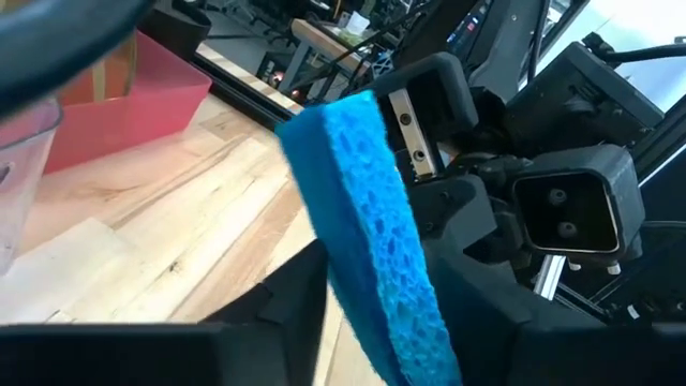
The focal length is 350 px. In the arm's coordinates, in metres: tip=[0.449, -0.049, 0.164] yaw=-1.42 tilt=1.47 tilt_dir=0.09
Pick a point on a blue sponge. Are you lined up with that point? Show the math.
Blue sponge: at (339, 156)
Spot straight below the gripper: below the picture
Gap right in the picture ≈ -0.029 m
Gap up in the picture ≈ -0.016 m, after correcting for the viewing angle (in raw pixels, the point is above the landing spot)
Picture right, in the arm's axes = (cos(yaw), sin(yaw)) = (cos(-1.42), sin(-1.42)) = (0.150, -0.989)
Picture up, in the arm's axes = (-sin(yaw), cos(yaw)) = (0.989, 0.150)
Move = gap right × picture right + gap up × picture up = -0.029 × (0.150, -0.989) + (-0.016) × (0.989, 0.150) = (-0.020, 0.026) m
New position = tip + move = (0.449, -0.049) + (-0.020, 0.026) = (0.429, -0.023) m
Distance to move = √((-0.020)² + 0.026²) = 0.033 m
Lined up (within 0.02 m)? 0.033 ≥ 0.02, so no
